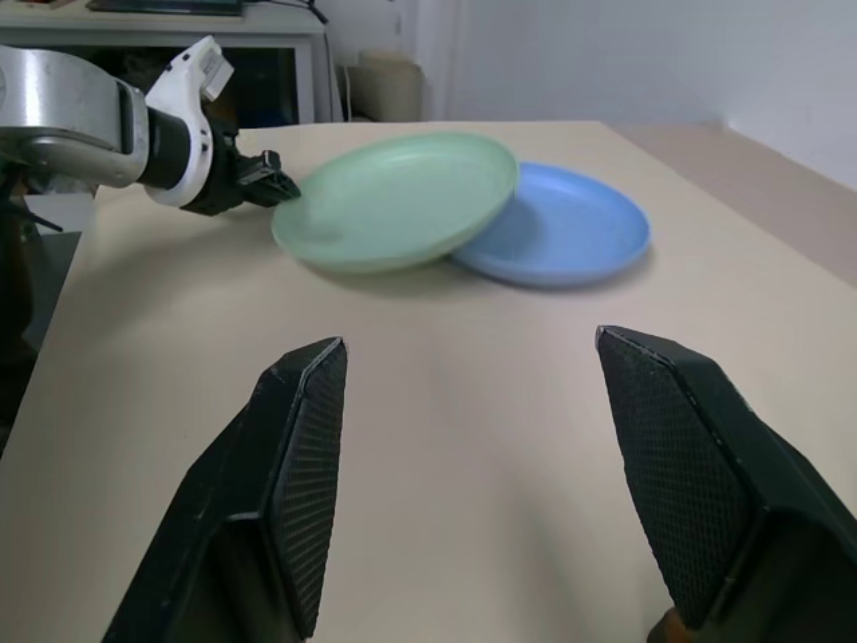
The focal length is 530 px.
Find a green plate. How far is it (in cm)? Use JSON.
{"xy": [391, 206], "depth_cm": 45.0}
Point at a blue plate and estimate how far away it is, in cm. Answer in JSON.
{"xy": [567, 231], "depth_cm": 43.9}
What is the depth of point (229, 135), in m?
0.396
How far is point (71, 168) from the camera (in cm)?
30.0
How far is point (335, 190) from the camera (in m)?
0.475
